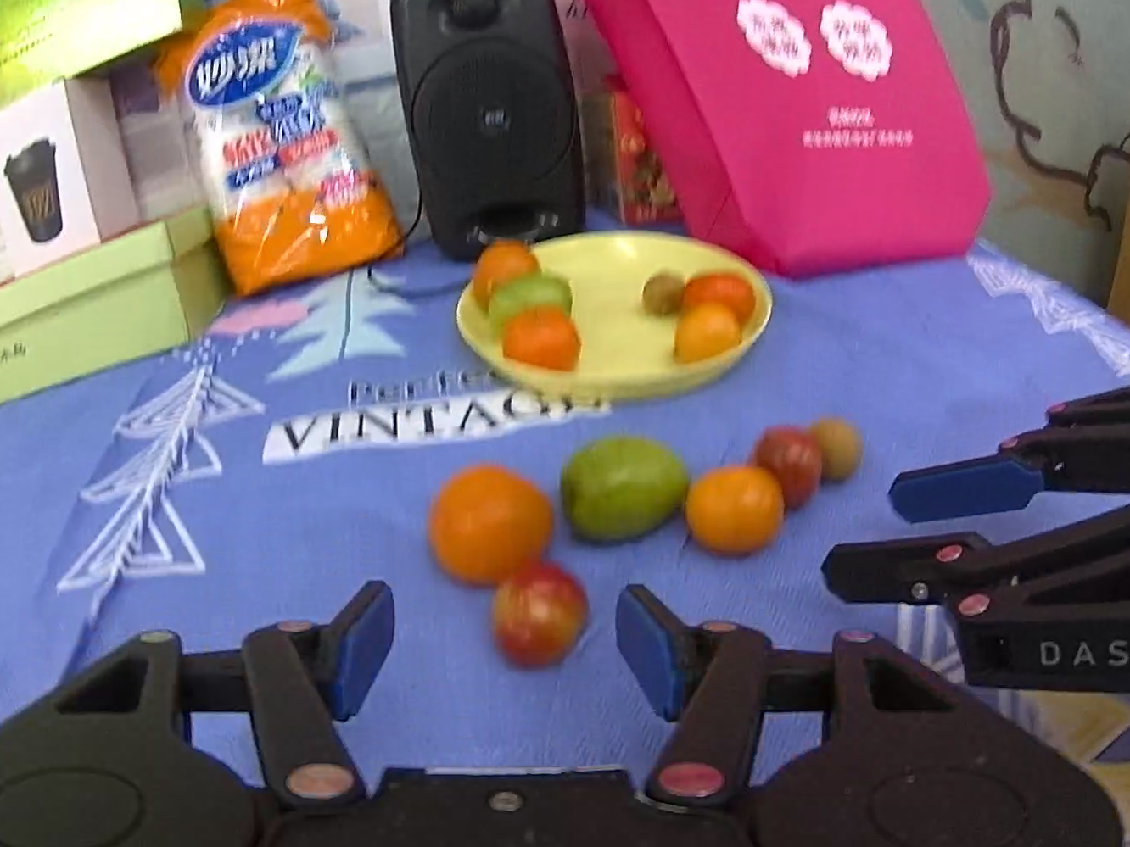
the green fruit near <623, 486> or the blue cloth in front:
green fruit
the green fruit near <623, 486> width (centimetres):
5
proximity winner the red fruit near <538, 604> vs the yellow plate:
red fruit
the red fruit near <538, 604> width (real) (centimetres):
3
